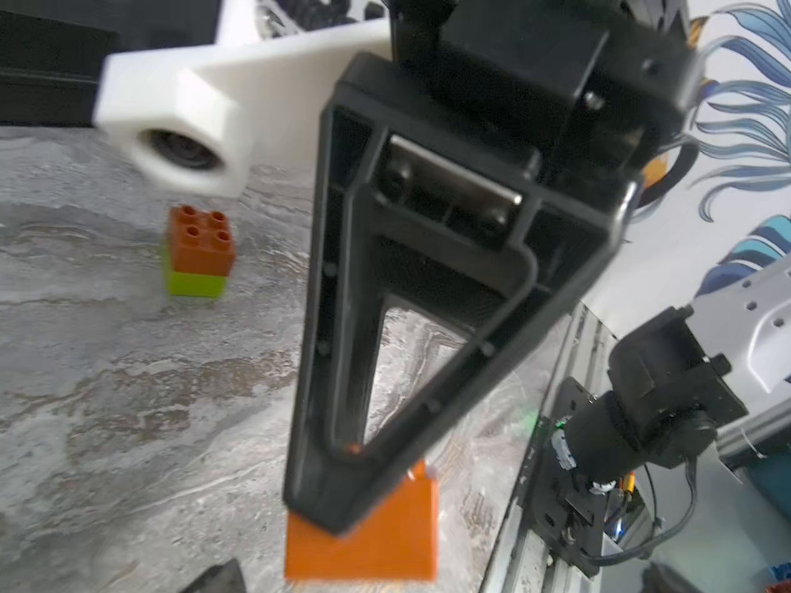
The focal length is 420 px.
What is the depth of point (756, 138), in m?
0.491
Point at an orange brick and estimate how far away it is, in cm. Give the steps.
Pixel: (198, 232)
Edges: (198, 274), (204, 211)
Apparent span = sqrt((204 - 198)^2 + (274 - 211)^2) = 63 px
Real span ≈ 3.6 cm
Distance from the camera = focal length * real span / apparent span = 420 * 3.6 / 63 = 24.0 cm
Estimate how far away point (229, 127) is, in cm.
11.7
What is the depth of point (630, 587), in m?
0.340
